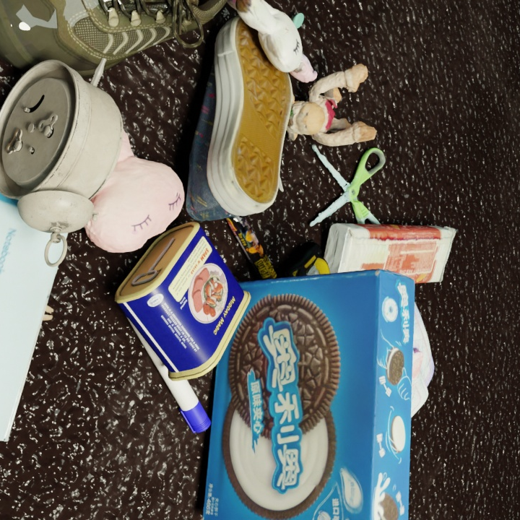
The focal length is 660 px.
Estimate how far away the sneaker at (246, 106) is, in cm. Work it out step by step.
Opposite edges: (237, 16), (206, 220)
Actual size parallel to the image plane ≈ 19.8 cm
Apparent size = √((237 − 206)² + (220 − 16)²) = 206 px
Depth = focal length × actual size ÷ apparent size = 660 × 19.8 ÷ 206 = 63.4 cm
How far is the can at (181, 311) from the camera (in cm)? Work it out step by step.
Opposite edges: (144, 252), (220, 358)
Actual size parallel to the image plane ≈ 11.7 cm
Apparent size = √((220 − 144)² + (358 − 252)²) = 130 px
Depth = focal length × actual size ÷ apparent size = 660 × 11.7 ÷ 130 = 59.4 cm
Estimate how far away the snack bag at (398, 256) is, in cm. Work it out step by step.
Opposite edges: (325, 249), (448, 255)
Actual size parallel to the image plane ≈ 15.6 cm
Apparent size = √((448 − 325)² + (255 − 249)²) = 123 px
Depth = focal length × actual size ÷ apparent size = 660 × 15.6 ÷ 123 = 83.7 cm
